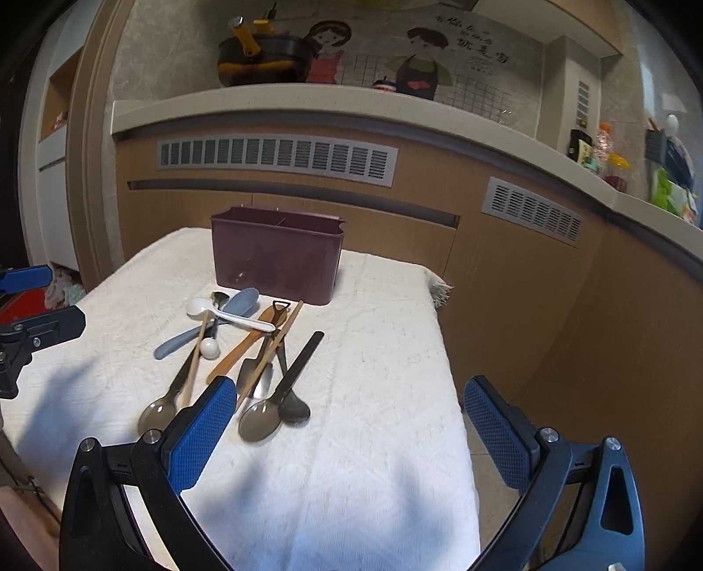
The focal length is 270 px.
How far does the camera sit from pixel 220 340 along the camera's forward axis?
0.928ft

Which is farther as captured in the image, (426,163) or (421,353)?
(426,163)

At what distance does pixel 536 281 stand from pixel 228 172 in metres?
0.76

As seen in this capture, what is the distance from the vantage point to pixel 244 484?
155mm

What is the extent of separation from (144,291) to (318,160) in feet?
1.30

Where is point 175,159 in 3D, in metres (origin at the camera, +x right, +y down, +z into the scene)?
(-0.427, -0.340, 0.495)

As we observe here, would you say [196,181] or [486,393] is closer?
[486,393]

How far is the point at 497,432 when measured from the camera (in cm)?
7.4

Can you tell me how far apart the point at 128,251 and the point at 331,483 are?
893 millimetres

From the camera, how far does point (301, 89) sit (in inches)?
15.40

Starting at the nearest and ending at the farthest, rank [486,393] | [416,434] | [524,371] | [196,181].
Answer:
[486,393] → [416,434] → [196,181] → [524,371]

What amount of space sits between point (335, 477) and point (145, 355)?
237mm

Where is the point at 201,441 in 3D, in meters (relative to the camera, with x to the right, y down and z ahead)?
(-0.051, 0.049, 0.073)

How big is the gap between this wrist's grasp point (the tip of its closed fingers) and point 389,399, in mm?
143

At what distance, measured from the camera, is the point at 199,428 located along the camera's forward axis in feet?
0.24

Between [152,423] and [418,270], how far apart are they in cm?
50.5

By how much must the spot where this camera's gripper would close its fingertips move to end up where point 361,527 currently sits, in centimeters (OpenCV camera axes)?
(0.7, 12.6, 1.1)

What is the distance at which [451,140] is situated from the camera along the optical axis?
0.43 m

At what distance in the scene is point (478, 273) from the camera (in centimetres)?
55.7

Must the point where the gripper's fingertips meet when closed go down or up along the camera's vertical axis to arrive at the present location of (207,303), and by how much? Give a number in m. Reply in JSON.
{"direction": "up", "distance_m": 0.029}

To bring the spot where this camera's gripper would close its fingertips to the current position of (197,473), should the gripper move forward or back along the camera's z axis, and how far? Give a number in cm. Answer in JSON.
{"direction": "back", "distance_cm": 6.3}

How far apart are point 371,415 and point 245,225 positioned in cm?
26.9

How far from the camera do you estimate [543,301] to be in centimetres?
56.5

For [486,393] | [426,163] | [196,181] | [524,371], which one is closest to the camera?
[486,393]

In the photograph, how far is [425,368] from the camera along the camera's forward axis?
11.70 inches

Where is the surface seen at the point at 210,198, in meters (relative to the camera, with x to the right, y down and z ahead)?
(-0.328, -0.233, 0.545)
